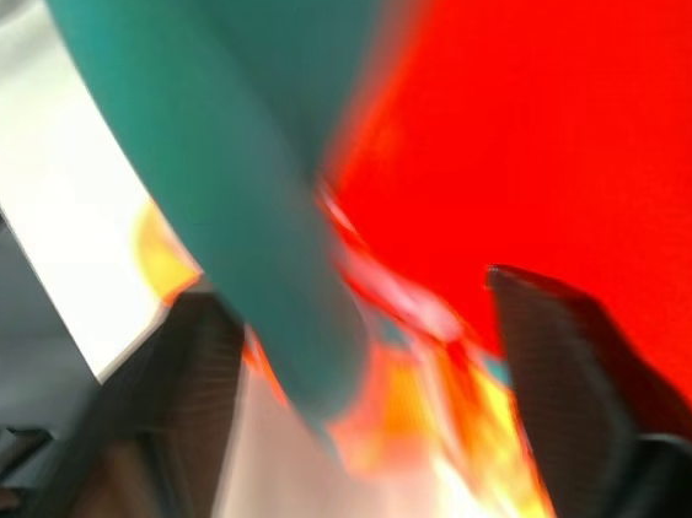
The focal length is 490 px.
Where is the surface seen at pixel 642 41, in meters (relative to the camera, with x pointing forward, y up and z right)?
(0.165, 0.075, 0.101)

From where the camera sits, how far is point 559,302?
7.5cm

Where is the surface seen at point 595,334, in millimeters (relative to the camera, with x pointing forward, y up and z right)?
(69, -11, 36)

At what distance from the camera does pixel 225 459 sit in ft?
0.268

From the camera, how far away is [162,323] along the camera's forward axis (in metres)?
0.075

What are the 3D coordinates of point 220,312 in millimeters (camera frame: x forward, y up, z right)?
(80, -9, -21)

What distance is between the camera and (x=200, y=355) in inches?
2.77

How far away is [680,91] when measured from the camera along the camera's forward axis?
155 mm

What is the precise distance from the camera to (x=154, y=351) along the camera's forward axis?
0.069 meters

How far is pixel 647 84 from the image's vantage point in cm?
16.0

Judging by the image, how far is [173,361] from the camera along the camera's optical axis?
0.219 ft

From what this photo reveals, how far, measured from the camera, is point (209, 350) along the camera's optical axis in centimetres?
7.4

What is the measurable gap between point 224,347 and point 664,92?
0.162m
